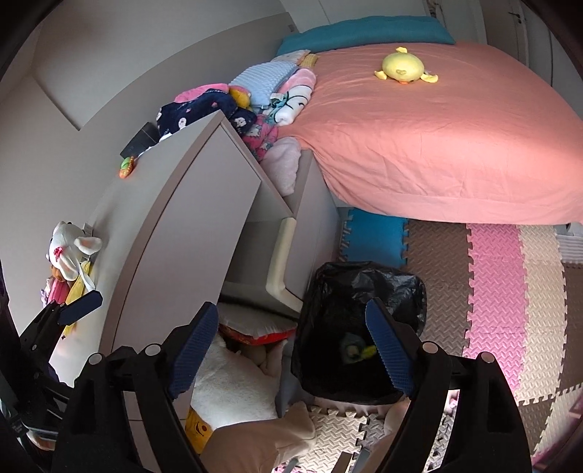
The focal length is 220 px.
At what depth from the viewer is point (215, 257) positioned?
33.7 centimetres

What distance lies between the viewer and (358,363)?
606 millimetres

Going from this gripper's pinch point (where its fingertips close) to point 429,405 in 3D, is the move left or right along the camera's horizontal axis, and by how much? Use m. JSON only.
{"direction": "right", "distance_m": 0.040}

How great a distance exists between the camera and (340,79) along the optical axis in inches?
31.60

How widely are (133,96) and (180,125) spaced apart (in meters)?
0.286

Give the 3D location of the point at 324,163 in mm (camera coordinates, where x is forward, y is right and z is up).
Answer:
(705, 109, 270)

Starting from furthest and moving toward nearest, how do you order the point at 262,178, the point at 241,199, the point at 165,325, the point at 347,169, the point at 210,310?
1. the point at 347,169
2. the point at 262,178
3. the point at 241,199
4. the point at 165,325
5. the point at 210,310

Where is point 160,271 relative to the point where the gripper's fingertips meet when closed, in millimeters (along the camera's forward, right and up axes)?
(113, -165, 3)

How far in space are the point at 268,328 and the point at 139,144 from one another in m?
0.776

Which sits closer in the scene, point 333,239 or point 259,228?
point 259,228

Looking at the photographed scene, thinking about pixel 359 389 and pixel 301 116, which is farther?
pixel 301 116

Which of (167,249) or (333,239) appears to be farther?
(333,239)

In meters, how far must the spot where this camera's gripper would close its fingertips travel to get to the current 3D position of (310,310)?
0.526

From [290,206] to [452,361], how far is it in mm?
553

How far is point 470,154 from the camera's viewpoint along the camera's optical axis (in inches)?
18.58

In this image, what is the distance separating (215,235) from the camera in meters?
0.336

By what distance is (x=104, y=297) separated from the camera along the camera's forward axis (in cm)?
18.9

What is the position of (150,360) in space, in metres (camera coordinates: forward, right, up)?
(0.062, -0.052, -0.042)

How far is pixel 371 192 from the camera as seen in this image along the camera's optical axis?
742mm

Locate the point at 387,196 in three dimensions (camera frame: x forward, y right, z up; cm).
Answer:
(73.4, 34.2, 17.1)

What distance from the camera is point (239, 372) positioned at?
63.3 cm

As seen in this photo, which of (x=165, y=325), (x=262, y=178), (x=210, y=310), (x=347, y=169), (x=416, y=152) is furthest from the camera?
(x=347, y=169)

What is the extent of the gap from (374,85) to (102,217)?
1.000 metres

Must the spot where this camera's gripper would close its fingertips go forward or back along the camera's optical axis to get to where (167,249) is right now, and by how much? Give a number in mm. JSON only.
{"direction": "forward", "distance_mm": 124}

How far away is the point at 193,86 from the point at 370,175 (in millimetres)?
845

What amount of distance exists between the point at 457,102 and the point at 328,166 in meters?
0.540

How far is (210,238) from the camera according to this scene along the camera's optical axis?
1.069 ft
